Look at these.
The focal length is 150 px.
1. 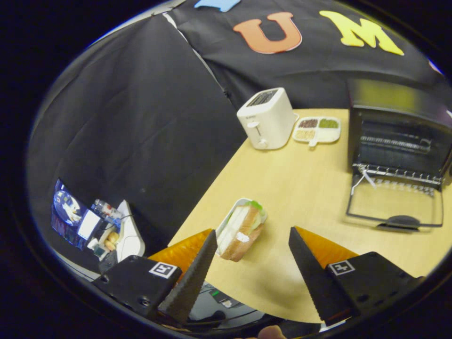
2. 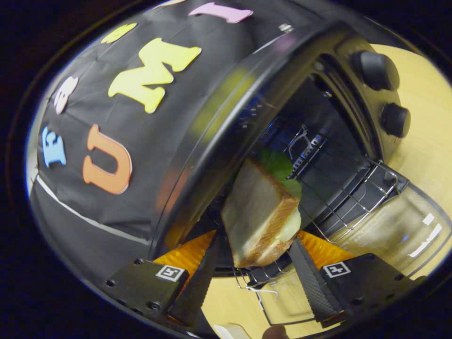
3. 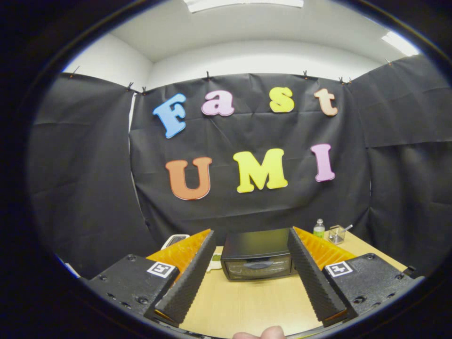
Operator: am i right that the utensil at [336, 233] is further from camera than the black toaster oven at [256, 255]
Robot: yes
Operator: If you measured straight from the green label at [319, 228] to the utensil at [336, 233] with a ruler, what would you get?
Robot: I get 6.4 inches.
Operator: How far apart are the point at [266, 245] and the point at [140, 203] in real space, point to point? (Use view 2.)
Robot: That's roughly 25.9 inches.
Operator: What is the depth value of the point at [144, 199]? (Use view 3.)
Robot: Its depth is about 37.6 inches.
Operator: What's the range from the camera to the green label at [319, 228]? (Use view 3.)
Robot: Depth: 24.2 inches.
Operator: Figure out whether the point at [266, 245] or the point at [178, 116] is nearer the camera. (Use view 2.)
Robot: I'd say the point at [266, 245].
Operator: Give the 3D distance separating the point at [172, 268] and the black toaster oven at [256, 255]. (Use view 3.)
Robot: It's about 20.7 inches.
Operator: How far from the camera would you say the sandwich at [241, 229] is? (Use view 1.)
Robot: About 8.4 inches.
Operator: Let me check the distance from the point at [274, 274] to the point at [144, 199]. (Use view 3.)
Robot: 37.7 inches or so.
